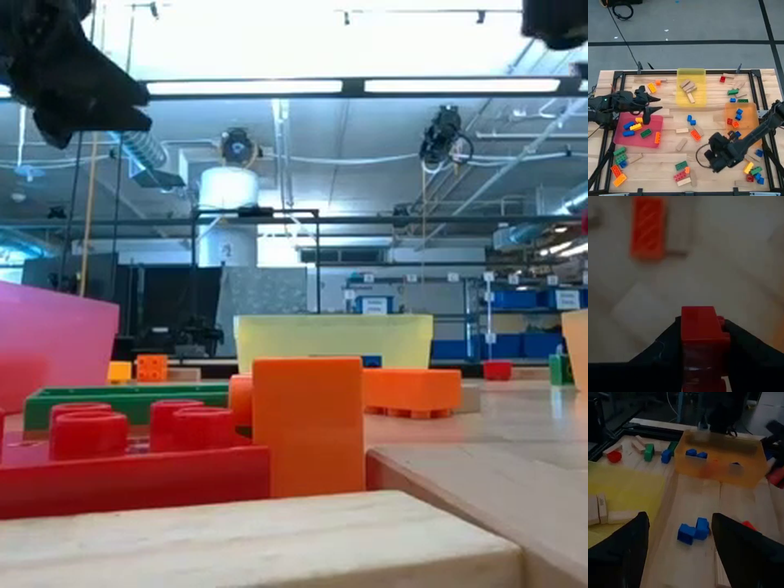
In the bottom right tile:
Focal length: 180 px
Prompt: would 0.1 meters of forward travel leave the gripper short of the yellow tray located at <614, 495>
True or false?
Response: True

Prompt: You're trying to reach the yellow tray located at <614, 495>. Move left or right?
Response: Left

